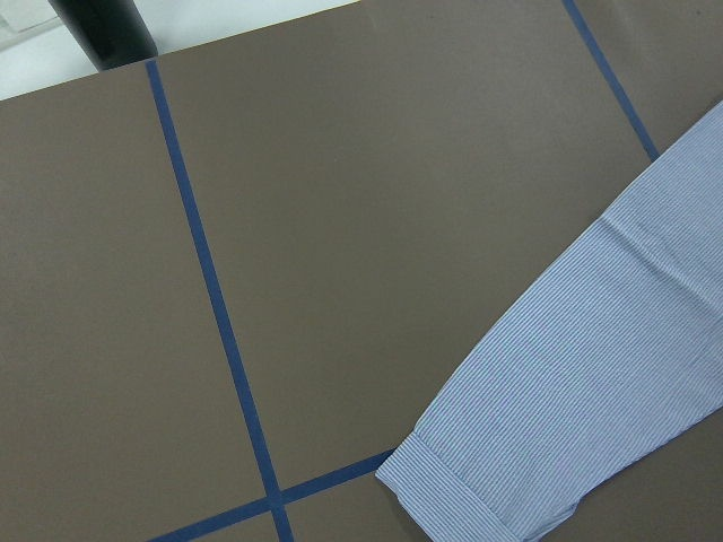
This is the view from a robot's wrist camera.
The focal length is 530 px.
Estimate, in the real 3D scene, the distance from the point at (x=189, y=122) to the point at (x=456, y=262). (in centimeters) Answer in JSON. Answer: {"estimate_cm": 26.5}
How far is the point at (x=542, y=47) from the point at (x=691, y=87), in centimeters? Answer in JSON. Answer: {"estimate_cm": 14.3}
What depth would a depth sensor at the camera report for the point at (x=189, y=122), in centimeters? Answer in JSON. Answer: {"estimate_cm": 46.5}
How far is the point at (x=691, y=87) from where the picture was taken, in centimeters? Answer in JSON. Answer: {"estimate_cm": 48.9}
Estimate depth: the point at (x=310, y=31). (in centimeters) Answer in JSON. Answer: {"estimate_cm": 49.4}
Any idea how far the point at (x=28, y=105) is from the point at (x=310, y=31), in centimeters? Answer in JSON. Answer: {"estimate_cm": 26.2}
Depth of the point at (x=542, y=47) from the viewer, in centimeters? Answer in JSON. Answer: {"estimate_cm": 49.6}
